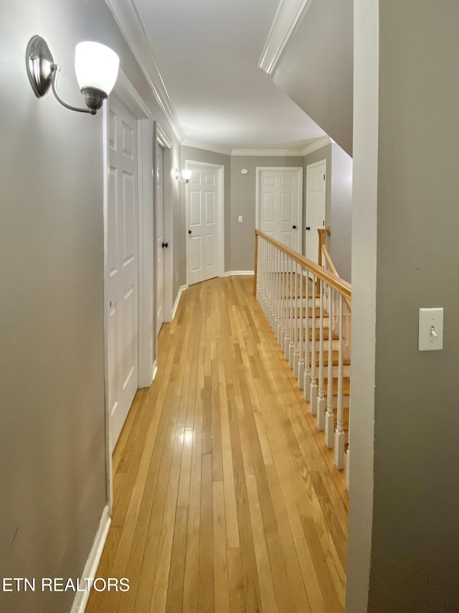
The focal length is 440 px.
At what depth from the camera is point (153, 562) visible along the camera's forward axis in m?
1.74

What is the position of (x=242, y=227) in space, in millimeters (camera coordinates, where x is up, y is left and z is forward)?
(1478, -250, 8320)

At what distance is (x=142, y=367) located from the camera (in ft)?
11.0

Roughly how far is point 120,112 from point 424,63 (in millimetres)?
2000

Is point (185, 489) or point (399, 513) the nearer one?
point (399, 513)

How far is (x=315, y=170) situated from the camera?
7438 mm

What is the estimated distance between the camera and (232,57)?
3189mm

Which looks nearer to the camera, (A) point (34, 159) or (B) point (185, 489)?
(A) point (34, 159)

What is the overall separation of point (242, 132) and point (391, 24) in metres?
5.62

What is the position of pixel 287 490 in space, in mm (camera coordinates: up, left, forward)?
(-916, -291, 2201)

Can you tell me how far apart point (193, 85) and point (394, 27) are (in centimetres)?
334

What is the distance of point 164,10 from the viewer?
2424mm

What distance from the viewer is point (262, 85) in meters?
3.87

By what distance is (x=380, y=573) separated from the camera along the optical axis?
45.0 inches

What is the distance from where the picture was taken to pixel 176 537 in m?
1.88

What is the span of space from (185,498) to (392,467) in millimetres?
1309

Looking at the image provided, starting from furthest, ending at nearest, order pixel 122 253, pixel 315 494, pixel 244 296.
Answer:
pixel 244 296 → pixel 122 253 → pixel 315 494

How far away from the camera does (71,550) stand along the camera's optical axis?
1455 millimetres

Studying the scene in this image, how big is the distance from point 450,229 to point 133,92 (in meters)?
2.13

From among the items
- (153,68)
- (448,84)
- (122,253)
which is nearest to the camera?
(448,84)

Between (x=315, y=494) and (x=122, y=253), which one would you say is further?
(x=122, y=253)

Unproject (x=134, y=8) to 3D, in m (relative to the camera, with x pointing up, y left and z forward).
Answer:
(1.57, 0.50, 2.34)

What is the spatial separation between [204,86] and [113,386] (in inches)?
113
